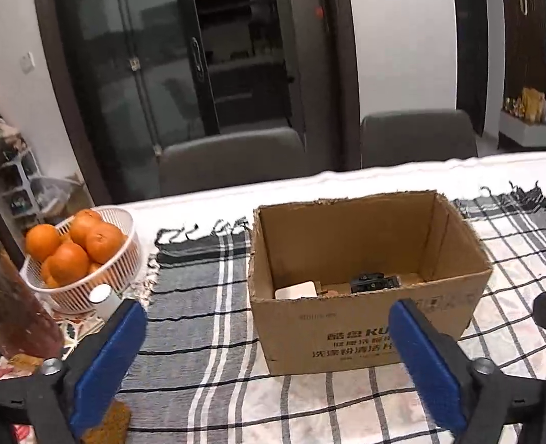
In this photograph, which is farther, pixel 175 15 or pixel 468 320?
pixel 175 15

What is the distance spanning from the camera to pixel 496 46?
6.396 ft

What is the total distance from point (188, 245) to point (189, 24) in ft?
4.013

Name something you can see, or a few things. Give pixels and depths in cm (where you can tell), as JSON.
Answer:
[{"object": "black toy car", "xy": [372, 281], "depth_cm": 38.3}, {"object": "open cardboard box", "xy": [367, 327], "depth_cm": 27.6}, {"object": "white charger", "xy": [296, 289]}]

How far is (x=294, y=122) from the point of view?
5.741ft

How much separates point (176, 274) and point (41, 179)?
1.501 meters

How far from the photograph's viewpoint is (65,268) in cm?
39.9

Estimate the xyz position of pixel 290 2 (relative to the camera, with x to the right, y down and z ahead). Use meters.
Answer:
(0.096, -1.141, 1.338)

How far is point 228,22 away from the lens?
1906 mm

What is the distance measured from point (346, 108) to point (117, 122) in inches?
48.88

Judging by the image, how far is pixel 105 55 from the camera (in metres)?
1.307

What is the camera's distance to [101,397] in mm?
71

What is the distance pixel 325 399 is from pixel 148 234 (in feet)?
1.605

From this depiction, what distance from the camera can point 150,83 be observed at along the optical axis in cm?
142.3

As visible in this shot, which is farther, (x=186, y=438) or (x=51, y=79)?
(x=51, y=79)

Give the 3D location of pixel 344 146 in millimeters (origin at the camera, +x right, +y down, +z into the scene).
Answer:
(385, -403, 1626)

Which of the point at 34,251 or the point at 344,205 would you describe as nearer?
the point at 344,205

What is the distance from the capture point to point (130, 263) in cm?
50.1
